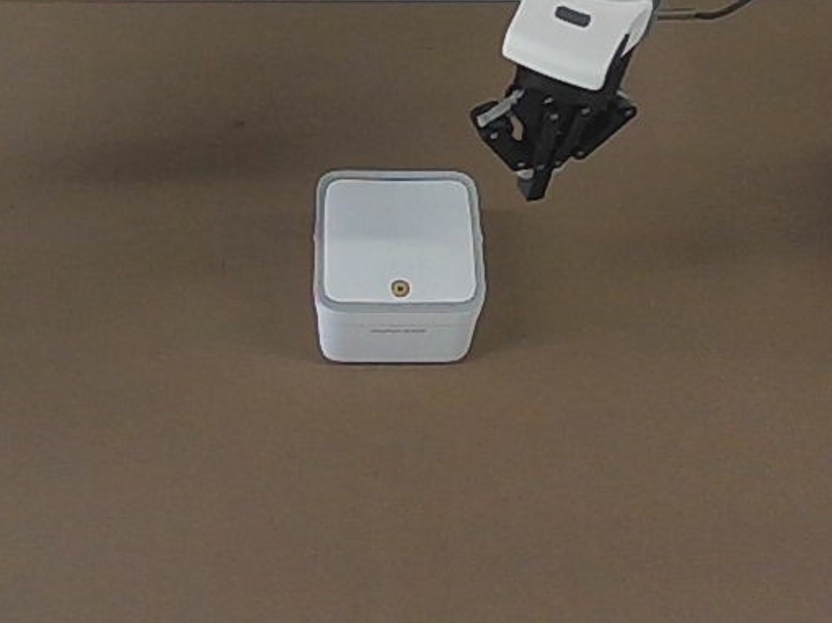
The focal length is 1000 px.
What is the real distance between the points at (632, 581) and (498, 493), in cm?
13.0
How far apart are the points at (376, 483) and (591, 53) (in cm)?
46.8
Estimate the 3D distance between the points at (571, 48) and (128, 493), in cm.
56.1
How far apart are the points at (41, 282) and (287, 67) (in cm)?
37.4
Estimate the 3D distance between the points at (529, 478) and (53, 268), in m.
0.509
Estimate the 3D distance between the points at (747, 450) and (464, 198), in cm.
34.4
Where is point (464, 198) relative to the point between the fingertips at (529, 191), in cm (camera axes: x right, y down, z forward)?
-4.0, 0.6, 13.0
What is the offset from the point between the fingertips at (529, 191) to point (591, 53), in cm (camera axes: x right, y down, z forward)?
0.4, -8.1, -20.3
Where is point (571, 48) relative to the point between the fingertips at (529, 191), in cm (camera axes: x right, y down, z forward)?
-0.7, -8.4, -20.3
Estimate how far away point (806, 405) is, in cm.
93.7
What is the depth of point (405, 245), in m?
0.887
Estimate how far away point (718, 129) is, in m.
1.125
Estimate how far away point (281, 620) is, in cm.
81.8
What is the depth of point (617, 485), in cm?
88.9
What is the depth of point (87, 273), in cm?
100.5
